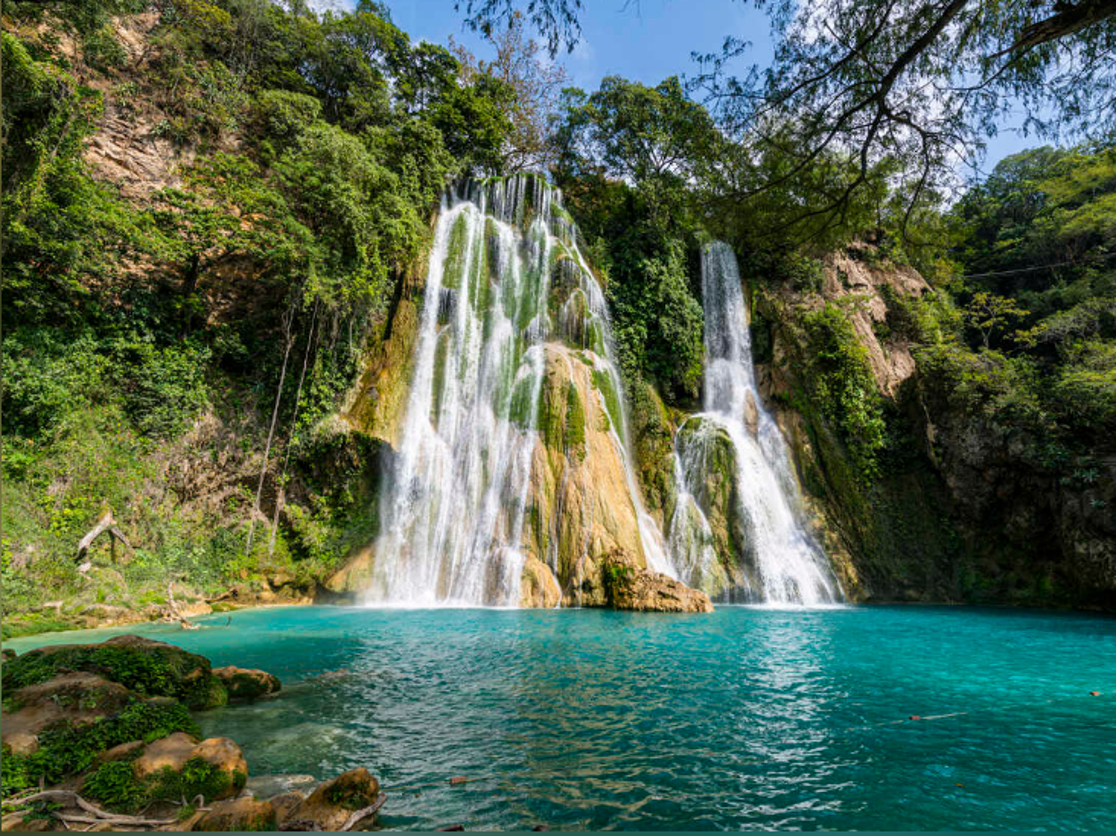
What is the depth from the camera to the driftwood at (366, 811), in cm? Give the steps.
Edge pixels: (339, 830), (387, 797)
Real size across the line of sight: about 36.0 cm
Size in pixels = sqrt((387 - 339)^2 + (830 - 797)^2) = 58 px
Focal length: about 540 px
Depth = focal length * real size / size in pixels = 540 * 36.0 / 58 = 335.2 cm
